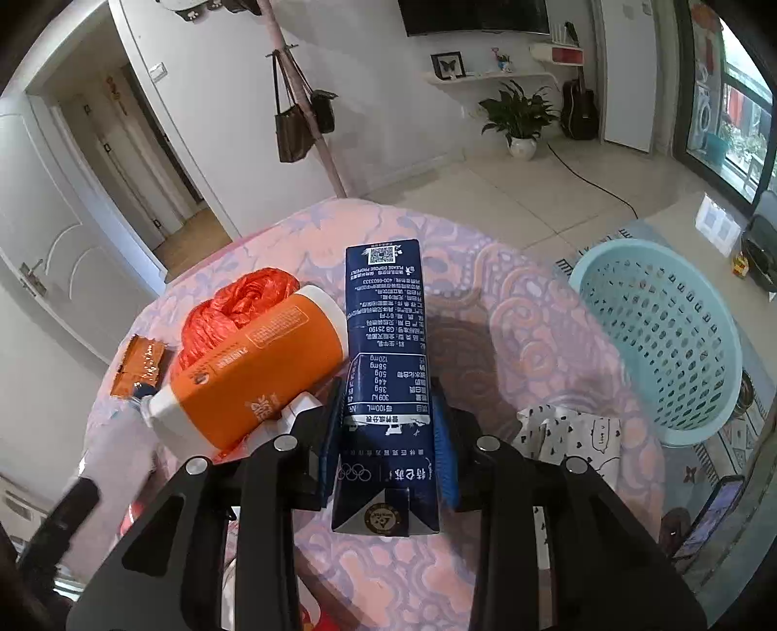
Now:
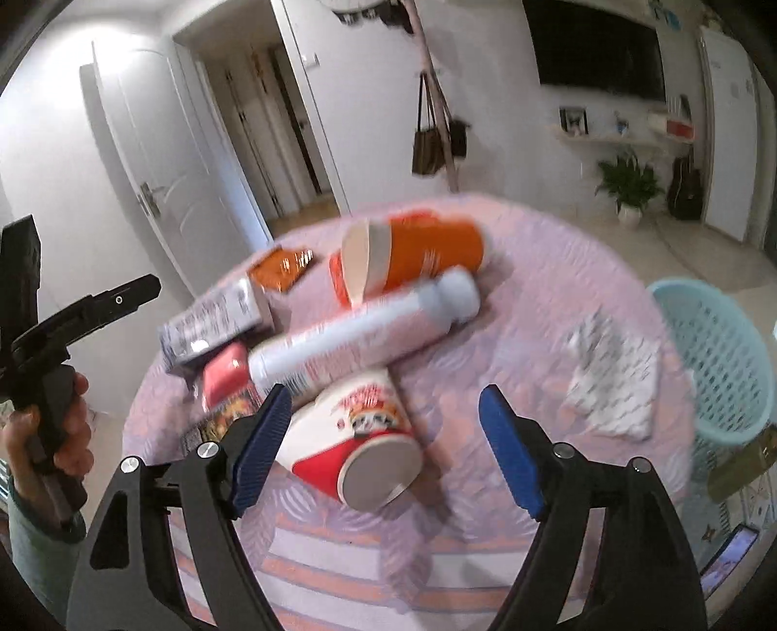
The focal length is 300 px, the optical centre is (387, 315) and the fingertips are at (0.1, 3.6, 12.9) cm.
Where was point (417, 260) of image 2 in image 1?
[246, 414]
